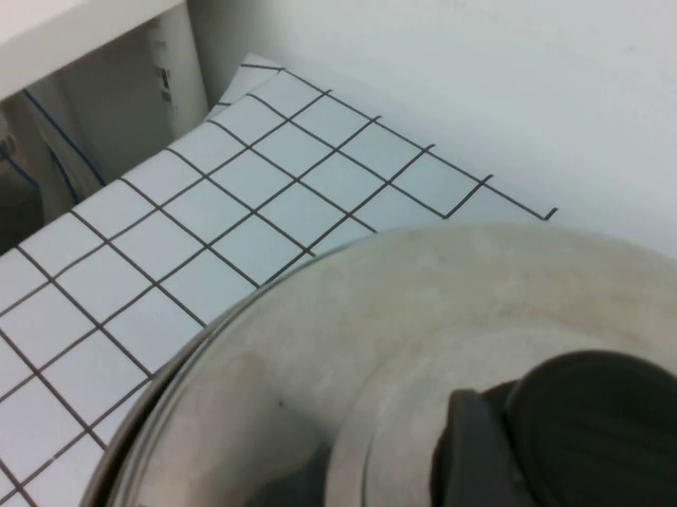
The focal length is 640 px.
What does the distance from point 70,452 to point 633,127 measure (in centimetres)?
35.5

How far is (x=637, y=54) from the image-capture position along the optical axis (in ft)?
1.14

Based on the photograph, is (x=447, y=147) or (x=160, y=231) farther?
(x=447, y=147)

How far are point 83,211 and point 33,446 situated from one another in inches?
6.26

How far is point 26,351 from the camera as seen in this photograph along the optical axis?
357 mm

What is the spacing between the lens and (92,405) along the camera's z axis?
1.107ft

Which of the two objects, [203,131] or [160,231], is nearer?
[160,231]

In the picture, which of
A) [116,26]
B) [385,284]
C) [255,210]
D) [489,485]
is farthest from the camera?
[116,26]

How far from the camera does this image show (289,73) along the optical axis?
510 mm

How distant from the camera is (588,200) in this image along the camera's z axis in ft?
1.37

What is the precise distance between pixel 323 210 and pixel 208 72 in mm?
260

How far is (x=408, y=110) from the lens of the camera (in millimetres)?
471

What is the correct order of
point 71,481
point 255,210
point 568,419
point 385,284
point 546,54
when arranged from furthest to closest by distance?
point 255,210 > point 546,54 > point 71,481 > point 385,284 > point 568,419

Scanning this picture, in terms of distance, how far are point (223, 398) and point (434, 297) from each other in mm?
65

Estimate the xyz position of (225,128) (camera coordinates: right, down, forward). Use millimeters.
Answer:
(-81, -102, 469)

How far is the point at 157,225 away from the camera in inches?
16.23

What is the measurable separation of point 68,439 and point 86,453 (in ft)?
0.04

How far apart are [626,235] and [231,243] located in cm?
25.3

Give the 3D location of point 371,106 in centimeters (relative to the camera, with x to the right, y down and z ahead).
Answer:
(2.7, -12.2, 48.5)

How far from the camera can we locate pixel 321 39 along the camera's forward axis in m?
0.48

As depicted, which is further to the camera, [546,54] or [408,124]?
[408,124]

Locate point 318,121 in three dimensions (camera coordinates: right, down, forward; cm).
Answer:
(-1.3, -10.8, 47.4)

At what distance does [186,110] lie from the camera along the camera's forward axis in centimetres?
60.2
